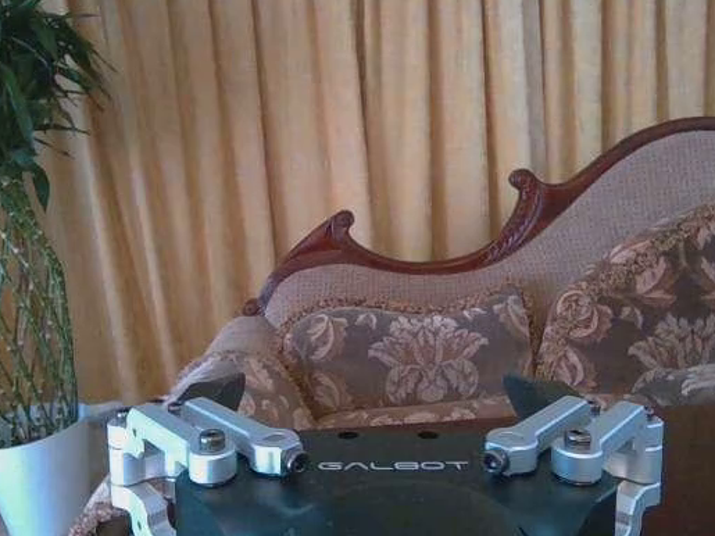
Could you estimate how far the point at (71,483) is from the camera? 1.7 meters
Find the distance between the point at (60,9) and the camera. 2.0 meters
What depth does the camera see the point at (75,257) at? 2.3 meters
Camera distance of the point at (271,314)? 1.7 meters
whether the point at (81,68) is farther from the viewer than the point at (586,32) nope
If you stretched a string from the point at (428,9) straight to the point at (586,32), how long would it be? 0.6 meters
Depth estimate for the point at (428,9), please. 2.1 meters
Tell me the distance between the point at (60,9) and the point at (271,314). 1.4 meters
